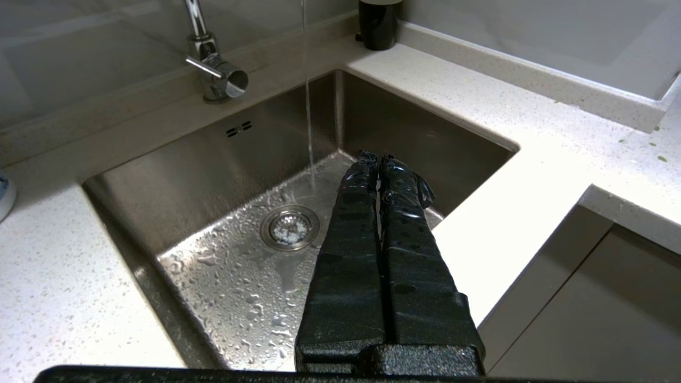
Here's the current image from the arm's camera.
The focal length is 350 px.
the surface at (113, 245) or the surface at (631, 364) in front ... surface at (113, 245)
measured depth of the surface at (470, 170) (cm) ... 59.4
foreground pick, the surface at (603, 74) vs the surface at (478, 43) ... surface at (603, 74)
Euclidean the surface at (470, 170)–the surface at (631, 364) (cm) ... 40.5
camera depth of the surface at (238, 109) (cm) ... 60.0
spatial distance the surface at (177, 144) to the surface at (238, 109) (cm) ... 11.7
